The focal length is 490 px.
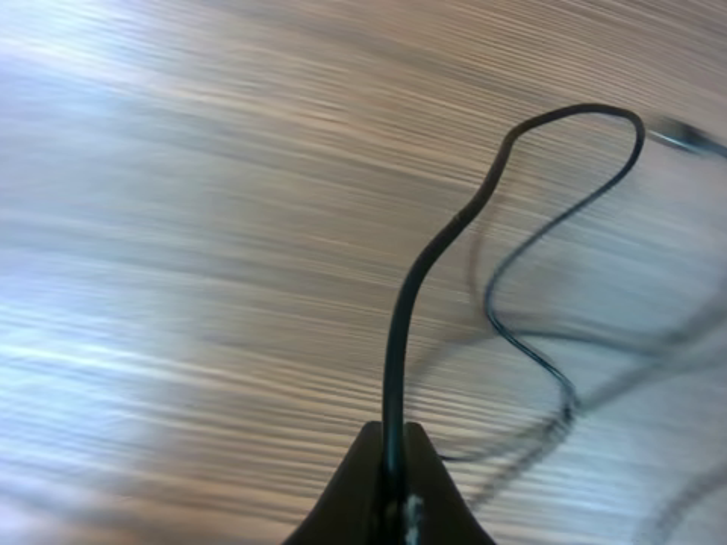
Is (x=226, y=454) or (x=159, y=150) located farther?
(x=226, y=454)

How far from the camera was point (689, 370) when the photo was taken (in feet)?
1.049

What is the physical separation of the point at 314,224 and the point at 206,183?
0.191ft

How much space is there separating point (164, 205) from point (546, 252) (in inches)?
8.39

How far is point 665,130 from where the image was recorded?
270 millimetres

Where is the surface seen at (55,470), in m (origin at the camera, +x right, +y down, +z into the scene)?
(-0.180, 0.116, 0.299)

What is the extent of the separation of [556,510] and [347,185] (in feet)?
0.910

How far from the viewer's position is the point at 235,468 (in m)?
0.310

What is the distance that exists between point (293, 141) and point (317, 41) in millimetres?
50

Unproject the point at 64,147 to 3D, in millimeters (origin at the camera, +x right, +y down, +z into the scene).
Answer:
(-145, -61, 247)

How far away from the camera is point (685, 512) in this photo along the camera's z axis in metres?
0.358

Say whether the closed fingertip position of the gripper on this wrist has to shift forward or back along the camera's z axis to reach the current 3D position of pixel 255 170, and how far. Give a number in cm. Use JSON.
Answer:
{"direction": "forward", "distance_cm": 16.3}

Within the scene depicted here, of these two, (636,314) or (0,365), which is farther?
(636,314)

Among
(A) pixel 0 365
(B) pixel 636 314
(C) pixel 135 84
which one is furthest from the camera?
(B) pixel 636 314

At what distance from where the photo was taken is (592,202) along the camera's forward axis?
27.8 centimetres

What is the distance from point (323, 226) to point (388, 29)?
0.105 metres

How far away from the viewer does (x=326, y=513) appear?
61 millimetres

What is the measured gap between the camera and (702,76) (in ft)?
0.860

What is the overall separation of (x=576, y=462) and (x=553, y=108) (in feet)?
0.786

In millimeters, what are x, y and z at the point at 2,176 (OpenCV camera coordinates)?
(-175, -47, 249)

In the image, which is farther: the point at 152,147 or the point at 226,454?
the point at 226,454

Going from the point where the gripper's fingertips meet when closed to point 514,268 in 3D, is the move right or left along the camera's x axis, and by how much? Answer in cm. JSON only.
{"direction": "right", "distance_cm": 8.4}

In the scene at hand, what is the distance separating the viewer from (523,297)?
29.2 cm

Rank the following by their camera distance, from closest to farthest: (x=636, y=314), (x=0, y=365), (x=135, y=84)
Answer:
1. (x=135, y=84)
2. (x=0, y=365)
3. (x=636, y=314)

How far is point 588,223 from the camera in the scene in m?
0.282

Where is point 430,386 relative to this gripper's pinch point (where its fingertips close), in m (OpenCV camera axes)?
(0.037, 0.038, 0.210)

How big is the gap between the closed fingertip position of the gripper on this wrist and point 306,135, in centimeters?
19.4
